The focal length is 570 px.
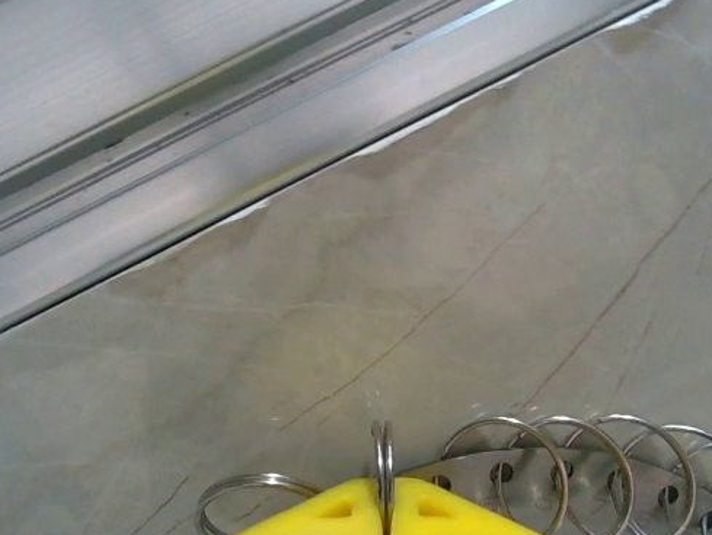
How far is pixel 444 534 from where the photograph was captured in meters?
0.070

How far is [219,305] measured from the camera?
3.63 inches

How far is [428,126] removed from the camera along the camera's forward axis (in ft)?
0.297

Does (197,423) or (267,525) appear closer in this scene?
(267,525)

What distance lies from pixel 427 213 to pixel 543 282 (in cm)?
2.4

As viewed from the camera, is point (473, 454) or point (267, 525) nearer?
point (267, 525)

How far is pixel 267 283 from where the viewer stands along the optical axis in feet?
0.303

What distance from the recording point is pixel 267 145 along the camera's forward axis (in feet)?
0.293

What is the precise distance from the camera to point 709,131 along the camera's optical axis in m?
0.095

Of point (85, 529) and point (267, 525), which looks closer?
point (267, 525)

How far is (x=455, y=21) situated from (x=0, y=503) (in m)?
0.107

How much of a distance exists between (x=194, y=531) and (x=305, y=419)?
0.028 meters

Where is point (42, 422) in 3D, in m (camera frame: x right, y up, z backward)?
(-0.051, -0.025, -0.093)

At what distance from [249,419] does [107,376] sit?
0.024 meters

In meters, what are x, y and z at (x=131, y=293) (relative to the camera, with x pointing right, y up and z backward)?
(-0.035, -0.004, -0.091)

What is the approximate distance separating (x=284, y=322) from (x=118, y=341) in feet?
0.086

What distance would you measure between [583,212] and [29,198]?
8.7cm

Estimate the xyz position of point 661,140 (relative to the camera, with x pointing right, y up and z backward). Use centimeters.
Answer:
(5.1, 2.1, -9.4)

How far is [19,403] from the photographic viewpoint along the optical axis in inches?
3.62

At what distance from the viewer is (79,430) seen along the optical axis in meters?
0.093

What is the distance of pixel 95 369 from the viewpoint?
0.302ft
